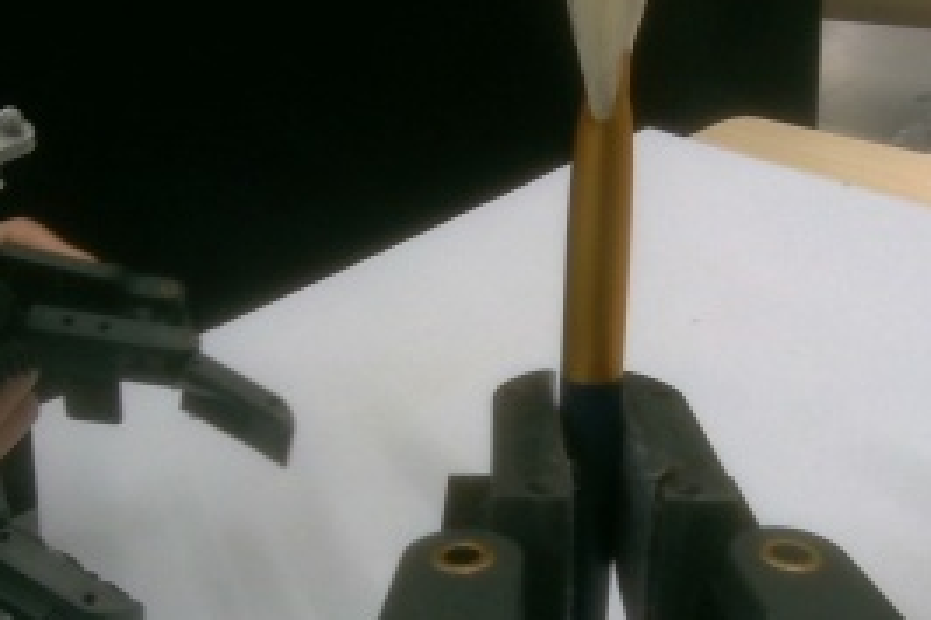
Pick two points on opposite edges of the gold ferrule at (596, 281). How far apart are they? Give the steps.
Actual size: about 3.1 cm
Endpoints: (591, 383), (605, 121)
Apparent size = sqrt((605 - 591)^2 + (383 - 121)^2) = 262 px
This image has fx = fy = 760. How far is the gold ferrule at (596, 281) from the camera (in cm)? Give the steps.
Depth = focal length * actual size / apparent size = 760 * 3.1 / 262 = 9.0 cm
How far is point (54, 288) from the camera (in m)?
0.233
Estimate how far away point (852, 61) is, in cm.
231.5
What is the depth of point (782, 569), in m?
0.069
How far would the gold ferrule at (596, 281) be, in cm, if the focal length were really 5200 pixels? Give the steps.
Depth = focal length * actual size / apparent size = 5200 * 3.1 / 262 = 61.5 cm
